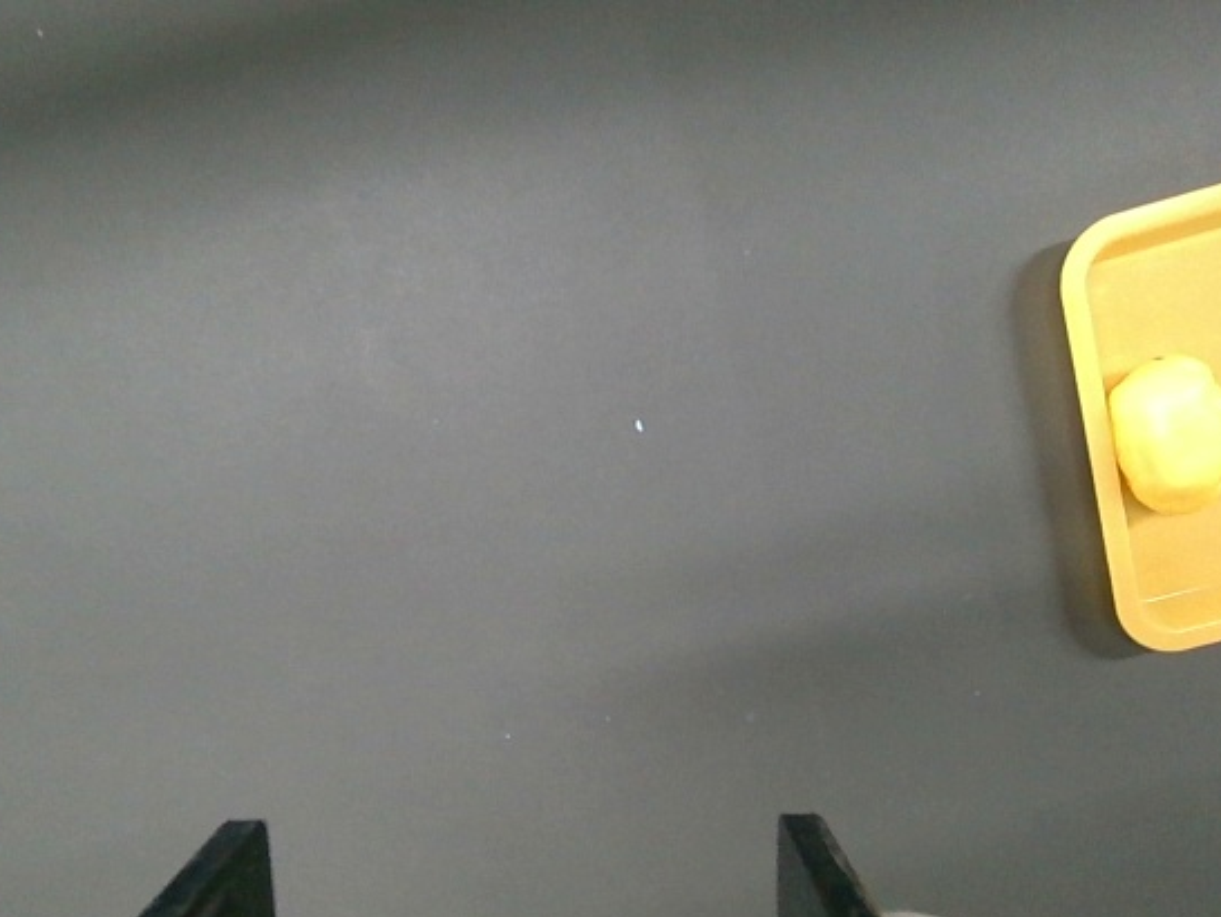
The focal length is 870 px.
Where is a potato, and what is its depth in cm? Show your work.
Pixel: (1172, 437)
Opposite edges: (1163, 356), (1185, 514)
Span in pixels = √((1185 - 1163)² + (514 - 356)²) = 160 px
Real span ≈ 9.1 cm
Depth = focal length · real span / span in pixels = 870 · 9.1 / 160 = 49.5 cm
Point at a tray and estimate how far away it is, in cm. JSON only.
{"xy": [1201, 616], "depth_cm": 53.0}
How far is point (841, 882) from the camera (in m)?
0.124
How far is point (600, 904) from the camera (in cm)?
59.5
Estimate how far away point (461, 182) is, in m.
0.511
